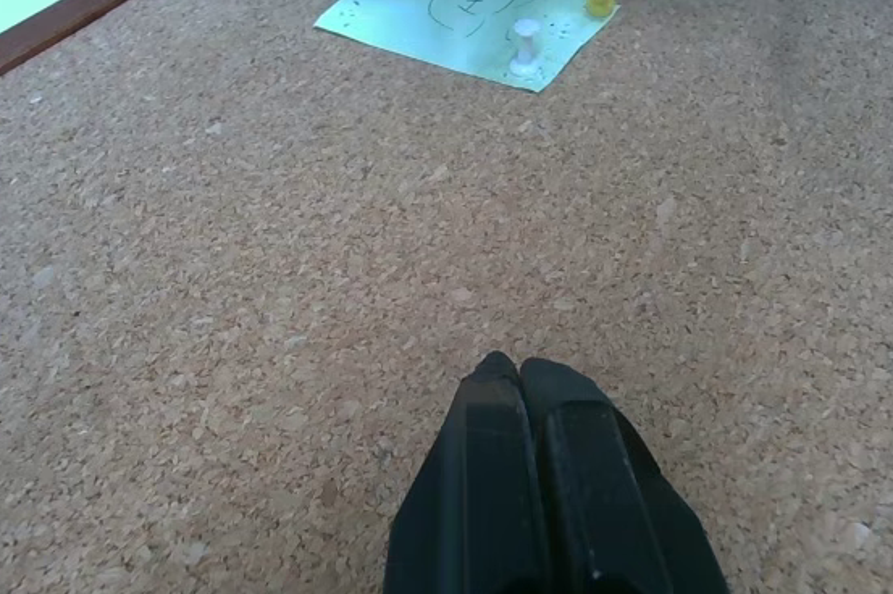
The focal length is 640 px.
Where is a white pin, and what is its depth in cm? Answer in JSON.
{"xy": [525, 63], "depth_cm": 16.6}
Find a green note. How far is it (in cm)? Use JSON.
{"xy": [443, 7], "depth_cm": 18.8}
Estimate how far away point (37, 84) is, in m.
0.18
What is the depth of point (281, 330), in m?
0.12
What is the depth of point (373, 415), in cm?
10.6
